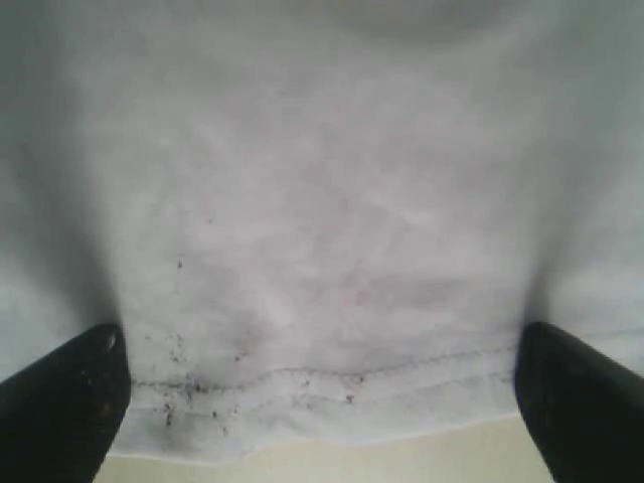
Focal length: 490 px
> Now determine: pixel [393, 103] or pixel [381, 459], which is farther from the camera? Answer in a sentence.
Pixel [381, 459] lies farther out.
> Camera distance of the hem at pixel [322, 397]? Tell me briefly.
Close to 127 millimeters.
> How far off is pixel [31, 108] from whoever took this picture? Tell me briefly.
106 millimeters from the camera.
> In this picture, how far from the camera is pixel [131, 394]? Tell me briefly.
Roughly 125 millimeters.
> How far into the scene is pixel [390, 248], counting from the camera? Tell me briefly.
Around 117 millimeters.
